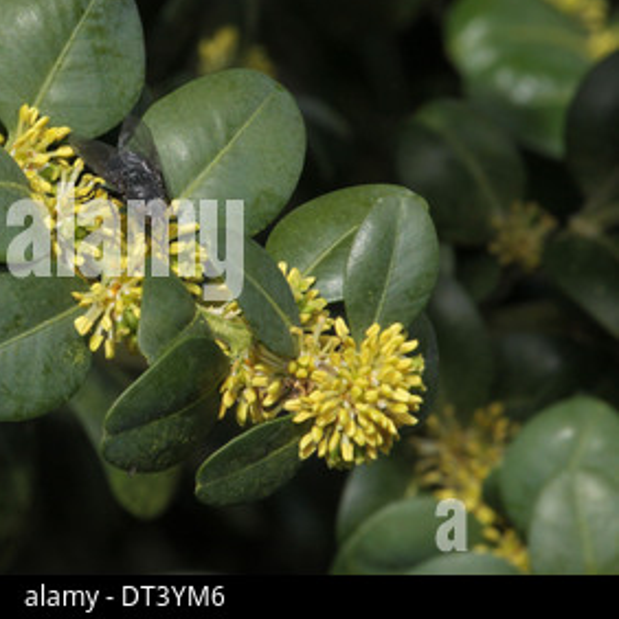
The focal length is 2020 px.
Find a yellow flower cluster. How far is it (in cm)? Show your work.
Location: (330, 383)
Edges: (222, 345), (420, 402)
Apparent size = sqrt((420 - 222)**2 + (402 - 345)**2) = 206 px
Real size ~ 1.7 cm
Depth = focal length * real size / apparent size = 2020 * 1.7 / 206 = 16.7 cm
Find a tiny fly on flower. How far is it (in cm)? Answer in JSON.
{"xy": [126, 163], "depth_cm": 17.0}
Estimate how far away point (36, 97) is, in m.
0.173
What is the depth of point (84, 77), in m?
0.174
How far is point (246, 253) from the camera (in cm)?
16.3
